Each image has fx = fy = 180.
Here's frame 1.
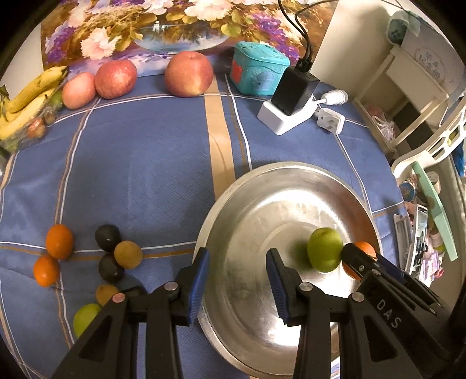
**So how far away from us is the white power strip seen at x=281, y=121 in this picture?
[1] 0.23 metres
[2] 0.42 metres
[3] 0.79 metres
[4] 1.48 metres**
[1]

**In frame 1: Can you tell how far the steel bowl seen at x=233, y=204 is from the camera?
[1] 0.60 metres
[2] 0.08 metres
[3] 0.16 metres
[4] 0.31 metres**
[3]

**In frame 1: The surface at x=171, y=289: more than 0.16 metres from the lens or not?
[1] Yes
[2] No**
[2]

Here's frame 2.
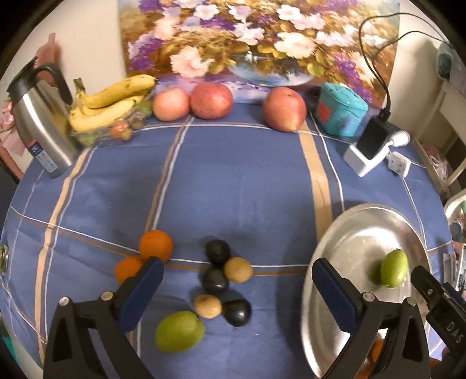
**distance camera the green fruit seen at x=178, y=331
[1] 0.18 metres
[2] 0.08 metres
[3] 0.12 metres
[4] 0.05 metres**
[3]

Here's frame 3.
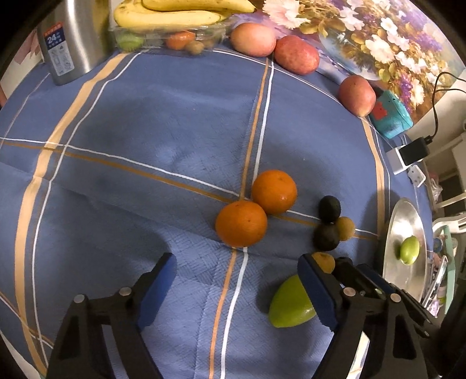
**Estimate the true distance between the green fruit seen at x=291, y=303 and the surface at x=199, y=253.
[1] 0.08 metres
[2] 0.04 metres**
[1]

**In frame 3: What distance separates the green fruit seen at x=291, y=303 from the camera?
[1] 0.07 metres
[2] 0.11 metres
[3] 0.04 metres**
[2]

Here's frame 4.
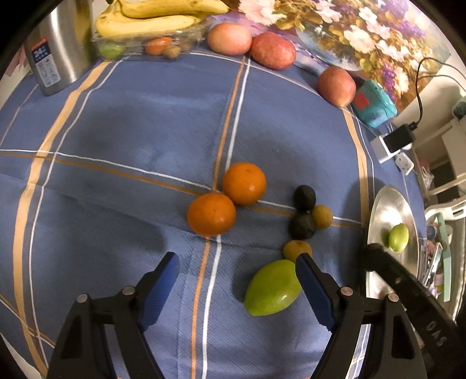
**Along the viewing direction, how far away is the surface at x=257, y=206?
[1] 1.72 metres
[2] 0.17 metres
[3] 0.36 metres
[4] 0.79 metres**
[2]

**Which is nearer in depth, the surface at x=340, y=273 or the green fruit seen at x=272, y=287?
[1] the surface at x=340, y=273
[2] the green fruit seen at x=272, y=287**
[2]

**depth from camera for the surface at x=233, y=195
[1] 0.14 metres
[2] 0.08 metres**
[1]

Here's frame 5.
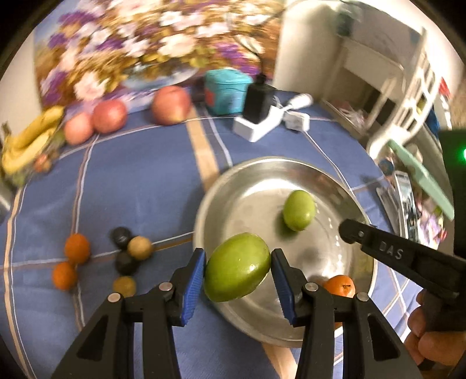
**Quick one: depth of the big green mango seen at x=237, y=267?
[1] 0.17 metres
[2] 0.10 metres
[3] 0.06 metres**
[2]

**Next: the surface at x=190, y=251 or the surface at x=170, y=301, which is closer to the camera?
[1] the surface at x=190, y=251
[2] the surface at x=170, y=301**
[2]

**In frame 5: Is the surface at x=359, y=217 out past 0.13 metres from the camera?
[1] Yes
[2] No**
[1]

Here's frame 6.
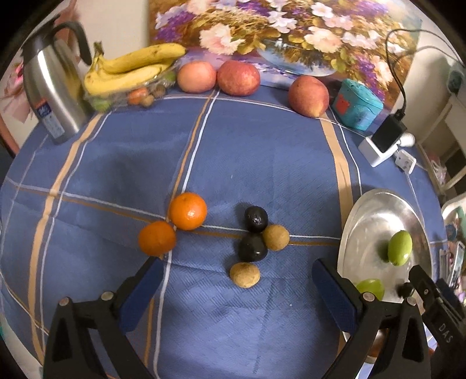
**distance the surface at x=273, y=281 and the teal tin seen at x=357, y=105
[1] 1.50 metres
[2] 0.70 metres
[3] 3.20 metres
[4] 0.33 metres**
[4]

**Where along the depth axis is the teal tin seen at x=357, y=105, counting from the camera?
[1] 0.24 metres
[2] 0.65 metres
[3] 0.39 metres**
[1]

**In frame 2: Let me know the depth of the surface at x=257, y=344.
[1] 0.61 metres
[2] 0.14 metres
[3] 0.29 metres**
[2]

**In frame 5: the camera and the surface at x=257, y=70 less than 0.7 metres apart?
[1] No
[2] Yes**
[2]

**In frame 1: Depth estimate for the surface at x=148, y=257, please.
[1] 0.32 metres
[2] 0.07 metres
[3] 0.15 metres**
[3]

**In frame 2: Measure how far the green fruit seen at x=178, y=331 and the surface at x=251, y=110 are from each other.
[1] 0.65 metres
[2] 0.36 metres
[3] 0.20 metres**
[2]

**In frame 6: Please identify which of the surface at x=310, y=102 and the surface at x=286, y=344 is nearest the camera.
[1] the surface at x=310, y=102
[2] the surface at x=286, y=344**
[2]

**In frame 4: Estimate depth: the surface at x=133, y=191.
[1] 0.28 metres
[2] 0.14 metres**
[2]

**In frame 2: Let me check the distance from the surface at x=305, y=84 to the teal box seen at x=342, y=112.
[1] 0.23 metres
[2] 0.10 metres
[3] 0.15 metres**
[2]

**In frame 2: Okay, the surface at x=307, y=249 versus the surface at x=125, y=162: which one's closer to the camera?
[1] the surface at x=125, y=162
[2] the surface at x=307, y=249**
[2]

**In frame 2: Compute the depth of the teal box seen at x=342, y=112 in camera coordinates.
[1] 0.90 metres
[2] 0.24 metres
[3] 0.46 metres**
[2]

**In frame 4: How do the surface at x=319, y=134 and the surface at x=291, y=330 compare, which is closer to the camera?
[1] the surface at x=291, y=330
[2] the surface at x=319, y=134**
[1]

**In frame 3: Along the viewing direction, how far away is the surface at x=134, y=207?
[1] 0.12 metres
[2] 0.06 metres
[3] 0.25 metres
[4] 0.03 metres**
[1]

